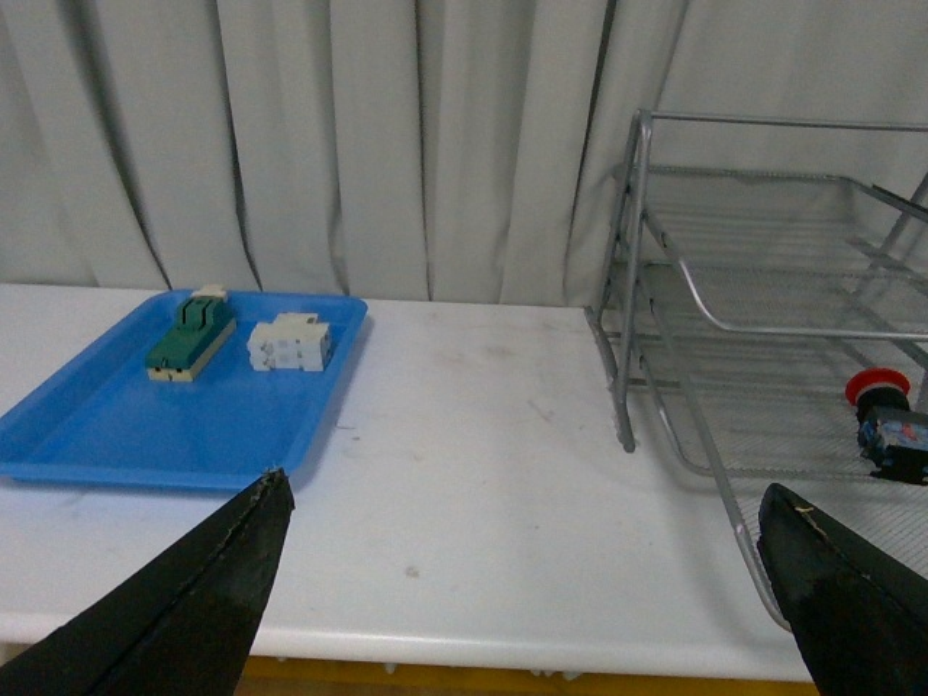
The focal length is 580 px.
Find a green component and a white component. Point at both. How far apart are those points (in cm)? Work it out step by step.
Green component: at (190, 338), depth ≈ 59.5 cm
White component: at (292, 347), depth ≈ 58.1 cm
Difference across the image ≈ 11.0 cm
Depth difference = 59.5 - 58.1 = 1.4 cm
Total distance = √(difference across the image² + depth difference²) = √(11.0² + 1.4²) = 11.1 cm
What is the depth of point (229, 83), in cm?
60.2
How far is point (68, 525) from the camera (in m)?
0.429
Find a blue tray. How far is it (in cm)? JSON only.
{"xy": [132, 421], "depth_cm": 53.2}
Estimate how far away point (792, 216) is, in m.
0.674
